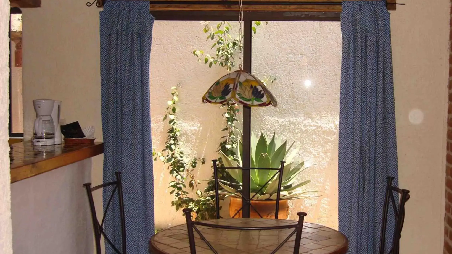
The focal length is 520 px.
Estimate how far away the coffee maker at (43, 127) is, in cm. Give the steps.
Edges: (47, 99), (48, 145)
Physical span ≈ 30.9 cm
Span in the image = √((48 − 47)² + (145 − 99)²) = 46 px
Distance from the camera = focal length × physical span / span in the image = 520 × 30.9 / 46 = 349.3 cm
